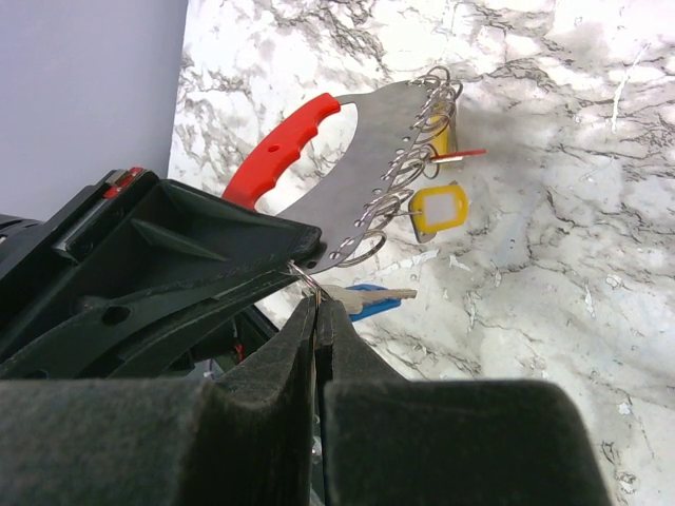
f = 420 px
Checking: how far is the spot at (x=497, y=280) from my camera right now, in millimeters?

279 mm

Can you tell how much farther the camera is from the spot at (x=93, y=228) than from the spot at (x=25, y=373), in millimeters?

25 mm

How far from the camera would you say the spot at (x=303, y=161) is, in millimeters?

407 mm

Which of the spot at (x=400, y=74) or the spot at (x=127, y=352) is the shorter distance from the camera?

the spot at (x=127, y=352)

